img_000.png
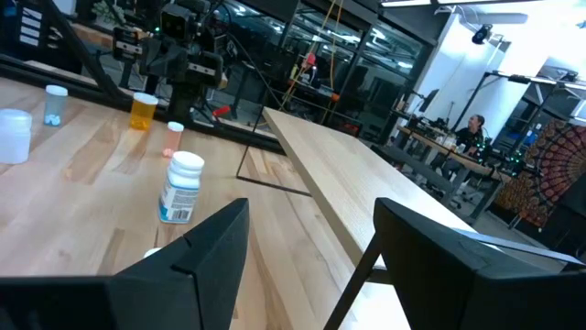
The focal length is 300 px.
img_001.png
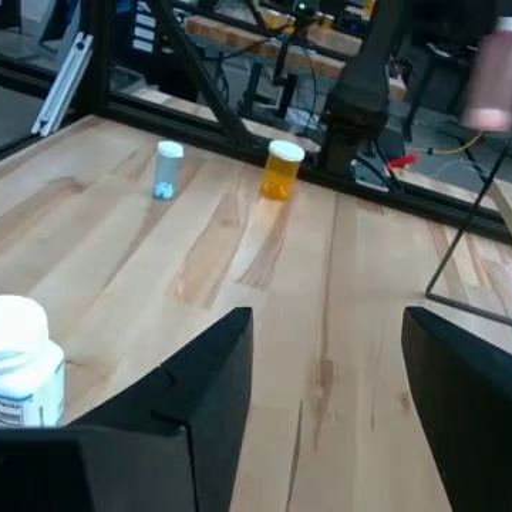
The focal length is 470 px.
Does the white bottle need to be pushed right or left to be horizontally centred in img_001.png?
Right.
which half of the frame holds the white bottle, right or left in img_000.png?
Left.
